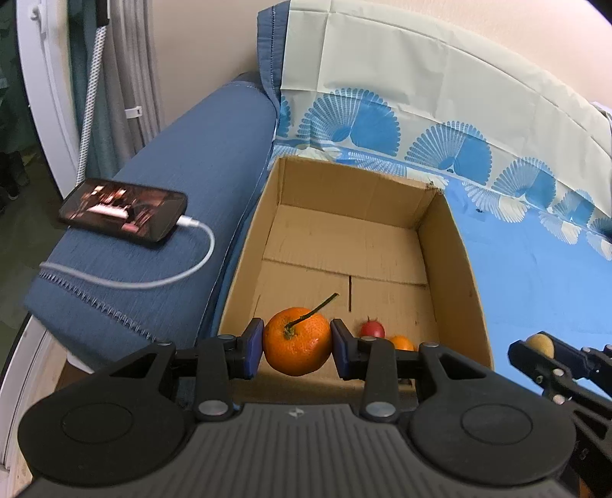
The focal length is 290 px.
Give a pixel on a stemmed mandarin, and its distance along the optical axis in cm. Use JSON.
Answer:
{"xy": [297, 340], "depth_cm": 12.6}

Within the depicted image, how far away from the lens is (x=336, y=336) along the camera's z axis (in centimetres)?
12.2

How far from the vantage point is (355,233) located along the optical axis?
483 mm

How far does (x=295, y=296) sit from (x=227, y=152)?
0.245 meters

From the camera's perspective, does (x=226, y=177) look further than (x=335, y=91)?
No

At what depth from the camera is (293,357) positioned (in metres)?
0.123

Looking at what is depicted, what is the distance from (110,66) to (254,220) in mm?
647

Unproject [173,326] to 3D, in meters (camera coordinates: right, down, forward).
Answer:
(-0.122, 0.069, 0.253)

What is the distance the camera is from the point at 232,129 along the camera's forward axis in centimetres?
46.0

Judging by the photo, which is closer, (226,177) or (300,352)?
(300,352)

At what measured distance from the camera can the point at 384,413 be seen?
0.189ft

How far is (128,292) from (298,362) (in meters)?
0.186

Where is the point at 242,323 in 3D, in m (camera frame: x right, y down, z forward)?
(-0.065, 0.076, 0.314)

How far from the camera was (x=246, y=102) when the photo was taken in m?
0.549

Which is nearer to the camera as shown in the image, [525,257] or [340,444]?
[340,444]

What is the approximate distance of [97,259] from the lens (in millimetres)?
228

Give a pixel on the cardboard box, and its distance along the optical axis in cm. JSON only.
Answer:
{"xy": [451, 261], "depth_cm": 36.8}

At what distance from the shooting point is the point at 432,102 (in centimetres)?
58.4

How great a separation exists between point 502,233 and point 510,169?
0.245 meters

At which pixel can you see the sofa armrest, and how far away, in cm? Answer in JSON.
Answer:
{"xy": [184, 184], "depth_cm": 33.0}
